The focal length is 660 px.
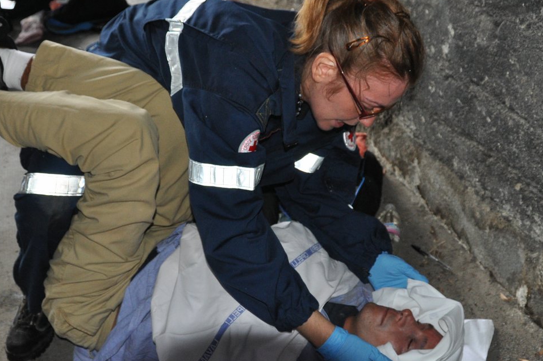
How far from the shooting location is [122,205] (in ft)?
6.15

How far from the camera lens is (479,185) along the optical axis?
236 centimetres

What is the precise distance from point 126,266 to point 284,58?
31.4 inches

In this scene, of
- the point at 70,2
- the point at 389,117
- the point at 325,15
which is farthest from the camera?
the point at 70,2

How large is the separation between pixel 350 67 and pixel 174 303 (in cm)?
86

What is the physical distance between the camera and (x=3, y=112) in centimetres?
196

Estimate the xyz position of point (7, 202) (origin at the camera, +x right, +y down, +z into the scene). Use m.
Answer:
(-1.17, 0.10, 2.88)

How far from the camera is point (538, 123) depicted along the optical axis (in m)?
2.00

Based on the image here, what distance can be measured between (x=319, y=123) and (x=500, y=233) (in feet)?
2.92

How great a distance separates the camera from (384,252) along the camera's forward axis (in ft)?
7.55

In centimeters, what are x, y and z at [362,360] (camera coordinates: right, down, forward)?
(25, 51, 184)

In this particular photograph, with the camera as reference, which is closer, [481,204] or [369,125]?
[481,204]

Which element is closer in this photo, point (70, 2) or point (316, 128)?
point (316, 128)

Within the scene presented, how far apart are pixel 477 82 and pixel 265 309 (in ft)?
3.55

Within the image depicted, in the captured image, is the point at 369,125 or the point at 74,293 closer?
the point at 74,293

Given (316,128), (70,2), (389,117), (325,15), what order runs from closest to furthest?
1. (325,15)
2. (316,128)
3. (389,117)
4. (70,2)

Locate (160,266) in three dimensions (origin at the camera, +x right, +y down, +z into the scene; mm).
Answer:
(-349, 269, 2054)

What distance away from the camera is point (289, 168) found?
214 cm

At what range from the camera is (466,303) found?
91.8 inches

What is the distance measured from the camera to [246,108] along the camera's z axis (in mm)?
1676

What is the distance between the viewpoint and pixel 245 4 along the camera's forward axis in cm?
199

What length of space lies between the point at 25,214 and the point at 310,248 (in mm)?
920

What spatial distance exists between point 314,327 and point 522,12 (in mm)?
1083
